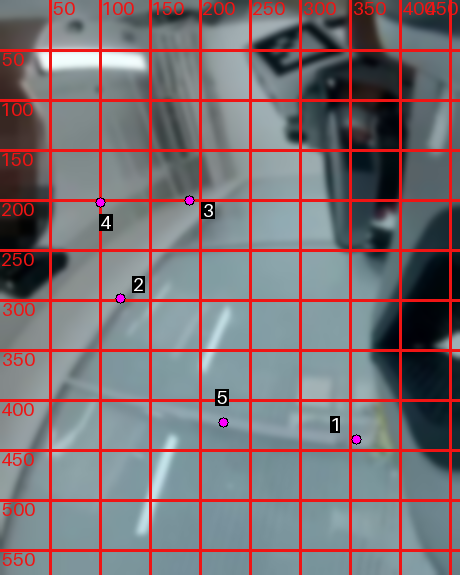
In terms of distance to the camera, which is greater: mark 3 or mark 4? Mark 3
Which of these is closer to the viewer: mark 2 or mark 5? Mark 5
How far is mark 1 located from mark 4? 2.91 meters
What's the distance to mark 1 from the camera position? 0.38 meters
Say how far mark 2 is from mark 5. 1.05 meters
